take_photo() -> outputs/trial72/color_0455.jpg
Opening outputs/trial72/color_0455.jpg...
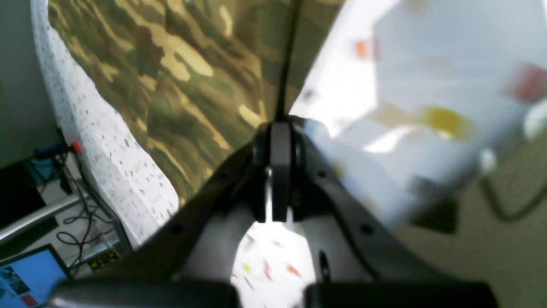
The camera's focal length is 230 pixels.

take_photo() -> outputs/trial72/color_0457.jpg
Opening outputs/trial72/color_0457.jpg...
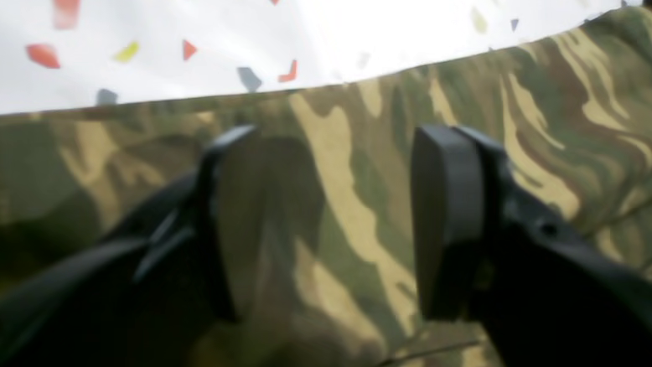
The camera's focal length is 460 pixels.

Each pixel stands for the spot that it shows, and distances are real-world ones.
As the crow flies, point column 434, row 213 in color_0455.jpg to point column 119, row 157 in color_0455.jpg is four hundred five millimetres.
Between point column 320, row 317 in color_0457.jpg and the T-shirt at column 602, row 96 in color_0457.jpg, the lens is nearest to point column 320, row 317 in color_0457.jpg.
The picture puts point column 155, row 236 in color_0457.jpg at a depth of eighty-three millimetres.
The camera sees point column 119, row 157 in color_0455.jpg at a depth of three hundred fifty-six millimetres.
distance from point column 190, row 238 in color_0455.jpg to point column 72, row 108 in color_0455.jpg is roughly five hundred sixty millimetres
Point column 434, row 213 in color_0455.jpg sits eighty-nine millimetres from the camera.
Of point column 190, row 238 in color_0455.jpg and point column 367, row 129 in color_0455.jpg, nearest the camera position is point column 190, row 238 in color_0455.jpg.
